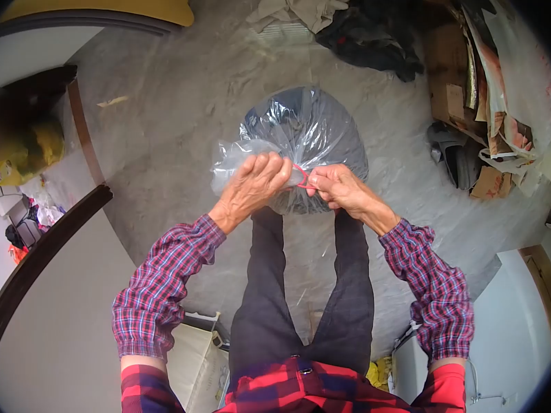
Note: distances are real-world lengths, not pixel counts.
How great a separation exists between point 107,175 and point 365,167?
130.7 cm

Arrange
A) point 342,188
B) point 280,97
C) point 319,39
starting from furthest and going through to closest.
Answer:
point 319,39 > point 280,97 > point 342,188

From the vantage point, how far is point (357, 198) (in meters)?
0.276

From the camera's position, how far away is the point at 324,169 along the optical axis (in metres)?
0.321

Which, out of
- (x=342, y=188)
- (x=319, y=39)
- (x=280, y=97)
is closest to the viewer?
(x=342, y=188)

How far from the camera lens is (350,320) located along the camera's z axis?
1.328ft

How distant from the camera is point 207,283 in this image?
4.511ft

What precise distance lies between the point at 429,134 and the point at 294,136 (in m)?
0.708

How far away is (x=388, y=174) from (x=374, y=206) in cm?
65.2

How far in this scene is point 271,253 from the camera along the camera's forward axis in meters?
0.558

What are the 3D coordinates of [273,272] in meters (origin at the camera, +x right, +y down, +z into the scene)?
(-0.003, 0.166, 0.524)

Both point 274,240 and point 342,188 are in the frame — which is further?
point 274,240

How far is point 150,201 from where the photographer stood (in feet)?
3.411

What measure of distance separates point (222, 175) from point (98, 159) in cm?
114.1

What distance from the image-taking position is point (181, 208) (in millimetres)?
1039

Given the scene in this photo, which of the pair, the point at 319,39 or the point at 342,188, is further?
the point at 319,39

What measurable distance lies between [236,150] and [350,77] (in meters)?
0.601

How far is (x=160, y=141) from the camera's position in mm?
847

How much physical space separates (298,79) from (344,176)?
551 millimetres

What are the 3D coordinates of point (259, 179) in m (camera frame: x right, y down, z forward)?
(-0.023, -0.039, 0.310)

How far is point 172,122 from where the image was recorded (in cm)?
79.2

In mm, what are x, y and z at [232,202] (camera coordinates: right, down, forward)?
(-66, -6, 327)
